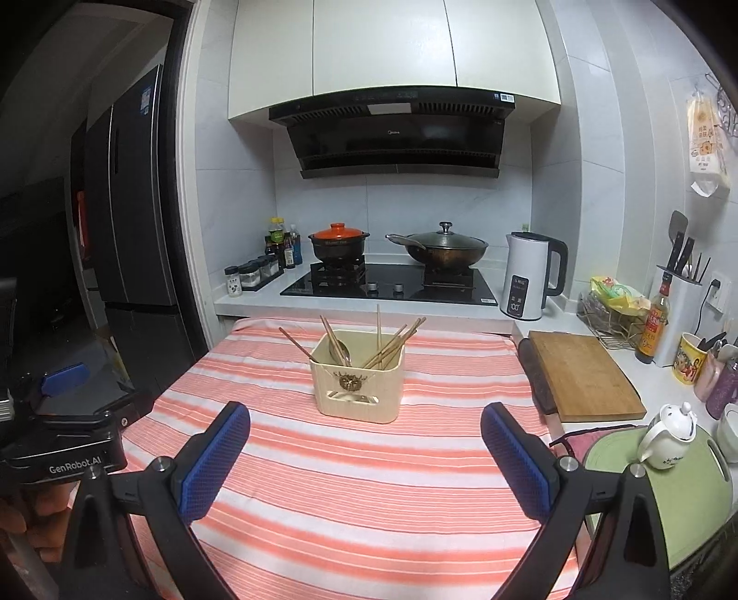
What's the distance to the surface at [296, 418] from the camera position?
Somewhere near 52.0 cm.
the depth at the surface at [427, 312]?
81.2 cm.
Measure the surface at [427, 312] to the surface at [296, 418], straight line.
Roughly 48.2 cm.
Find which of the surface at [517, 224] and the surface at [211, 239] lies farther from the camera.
The surface at [517, 224] is the more distant one.
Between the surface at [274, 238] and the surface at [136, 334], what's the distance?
Straight line: 89.4 cm.
